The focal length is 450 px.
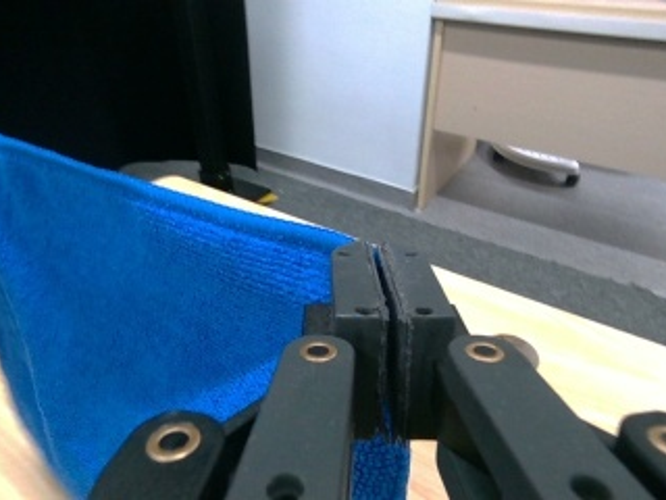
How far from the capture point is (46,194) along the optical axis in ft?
0.590

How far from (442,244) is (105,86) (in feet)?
4.147

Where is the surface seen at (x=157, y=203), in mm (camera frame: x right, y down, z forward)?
(-57, -15, 147)

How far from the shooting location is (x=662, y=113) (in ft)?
3.796

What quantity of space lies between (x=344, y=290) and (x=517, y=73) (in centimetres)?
143.5

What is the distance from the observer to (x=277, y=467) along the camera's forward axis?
1.92 inches

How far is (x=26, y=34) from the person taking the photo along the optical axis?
1.298 metres

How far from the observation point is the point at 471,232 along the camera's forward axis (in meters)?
1.583

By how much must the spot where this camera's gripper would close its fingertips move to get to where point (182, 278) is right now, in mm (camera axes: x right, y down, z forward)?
(-57, 3, 32)

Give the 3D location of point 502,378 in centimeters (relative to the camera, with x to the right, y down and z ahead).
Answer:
(2.3, 1.8, 6.2)

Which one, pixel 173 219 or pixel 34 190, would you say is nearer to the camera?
pixel 173 219

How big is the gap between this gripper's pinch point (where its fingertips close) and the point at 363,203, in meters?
1.665

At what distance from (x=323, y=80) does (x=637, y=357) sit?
1.494 meters

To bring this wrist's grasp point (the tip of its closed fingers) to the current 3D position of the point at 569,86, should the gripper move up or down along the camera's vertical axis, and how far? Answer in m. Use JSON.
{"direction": "up", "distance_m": 0.461}

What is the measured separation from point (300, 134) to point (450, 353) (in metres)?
1.887

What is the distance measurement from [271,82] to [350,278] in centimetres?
188.3

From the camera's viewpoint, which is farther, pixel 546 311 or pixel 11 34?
pixel 11 34

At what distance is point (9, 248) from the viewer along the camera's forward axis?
0.200m

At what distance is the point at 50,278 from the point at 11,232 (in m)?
0.028

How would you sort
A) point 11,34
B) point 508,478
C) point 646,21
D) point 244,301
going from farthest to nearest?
point 11,34, point 646,21, point 244,301, point 508,478

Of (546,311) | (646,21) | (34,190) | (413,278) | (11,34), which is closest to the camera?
(413,278)

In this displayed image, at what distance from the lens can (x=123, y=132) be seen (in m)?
1.643

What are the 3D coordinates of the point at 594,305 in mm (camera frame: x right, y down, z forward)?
(745, 158, 1282)

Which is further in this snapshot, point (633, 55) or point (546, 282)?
point (546, 282)

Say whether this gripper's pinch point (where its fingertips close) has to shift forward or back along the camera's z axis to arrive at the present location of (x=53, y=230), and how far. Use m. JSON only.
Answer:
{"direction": "forward", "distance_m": 0.072}

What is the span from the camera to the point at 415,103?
4.946 feet

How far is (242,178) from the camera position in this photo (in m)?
1.945
